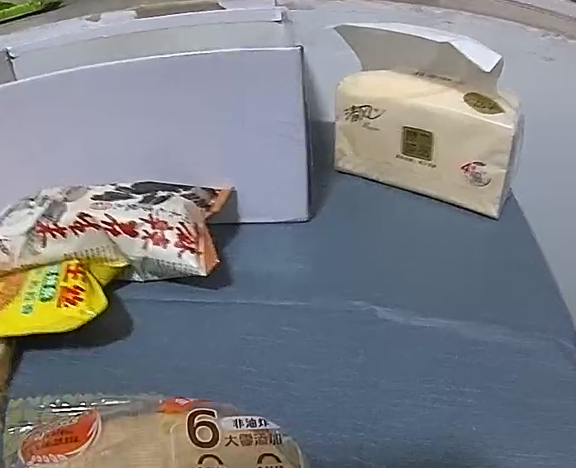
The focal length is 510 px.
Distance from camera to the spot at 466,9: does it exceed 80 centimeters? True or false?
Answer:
false
